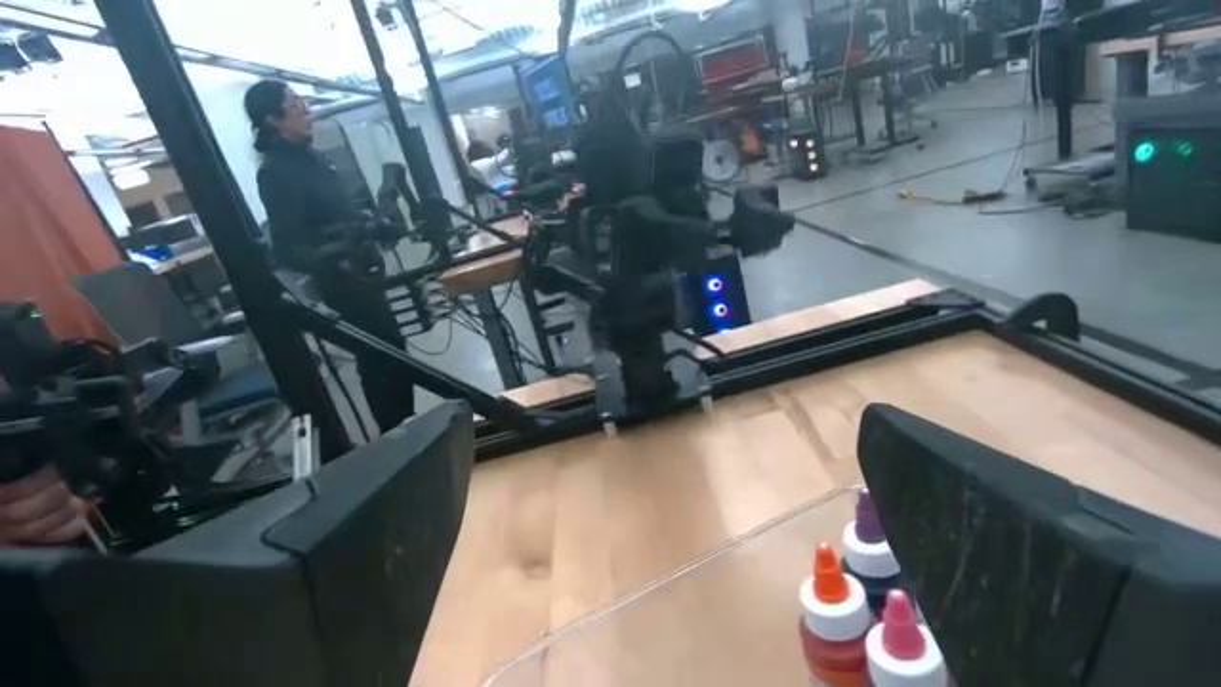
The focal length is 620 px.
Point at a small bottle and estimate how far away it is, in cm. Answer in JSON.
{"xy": [836, 619], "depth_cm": 25.8}
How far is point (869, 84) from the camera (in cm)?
506.2
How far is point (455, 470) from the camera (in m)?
0.100
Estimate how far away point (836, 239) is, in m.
3.919
